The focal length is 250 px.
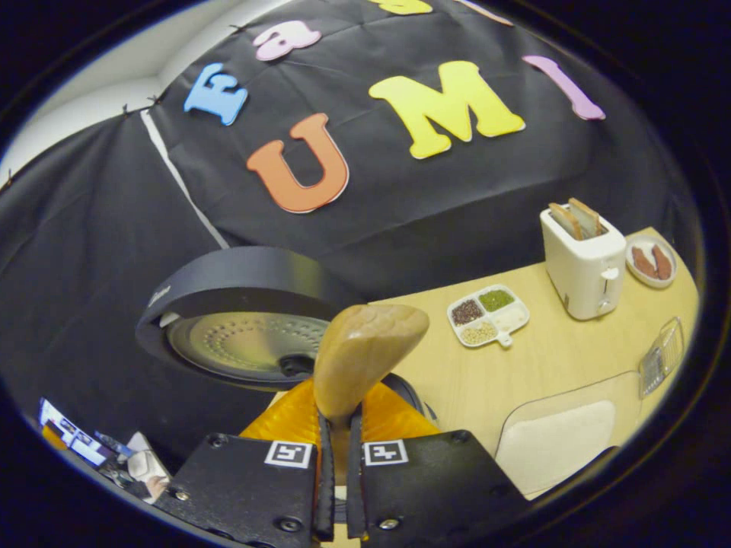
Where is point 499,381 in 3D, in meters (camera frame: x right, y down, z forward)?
(0.246, 0.210, 0.344)

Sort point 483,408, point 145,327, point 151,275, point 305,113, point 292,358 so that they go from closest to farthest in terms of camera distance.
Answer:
point 145,327, point 292,358, point 483,408, point 305,113, point 151,275

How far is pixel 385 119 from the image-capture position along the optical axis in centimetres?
55.2

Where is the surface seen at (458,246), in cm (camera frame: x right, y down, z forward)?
(27.1, -8.9, 67.1)

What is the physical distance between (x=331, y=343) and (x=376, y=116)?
0.711 m

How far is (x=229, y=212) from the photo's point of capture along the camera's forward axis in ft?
2.375

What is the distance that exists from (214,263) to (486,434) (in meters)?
0.432

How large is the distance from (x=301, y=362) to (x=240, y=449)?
17.5 centimetres

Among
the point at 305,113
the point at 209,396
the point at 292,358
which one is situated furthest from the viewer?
the point at 209,396

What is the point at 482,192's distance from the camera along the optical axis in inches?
22.89

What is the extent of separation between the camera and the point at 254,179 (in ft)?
2.204

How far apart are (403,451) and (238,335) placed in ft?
0.578

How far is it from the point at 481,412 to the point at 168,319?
0.440 metres

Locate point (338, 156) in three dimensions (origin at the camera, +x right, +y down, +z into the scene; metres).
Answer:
(-0.067, -0.385, 0.626)

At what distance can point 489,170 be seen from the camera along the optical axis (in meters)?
0.546

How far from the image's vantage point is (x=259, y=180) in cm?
67.4

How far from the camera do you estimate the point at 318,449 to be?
6.6 cm

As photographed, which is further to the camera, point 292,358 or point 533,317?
point 533,317

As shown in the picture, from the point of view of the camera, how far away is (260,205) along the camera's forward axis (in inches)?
28.31

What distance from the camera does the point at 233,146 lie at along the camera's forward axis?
59.1 cm

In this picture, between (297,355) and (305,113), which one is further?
(305,113)

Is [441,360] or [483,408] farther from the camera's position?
[441,360]

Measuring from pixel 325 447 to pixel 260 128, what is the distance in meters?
0.834
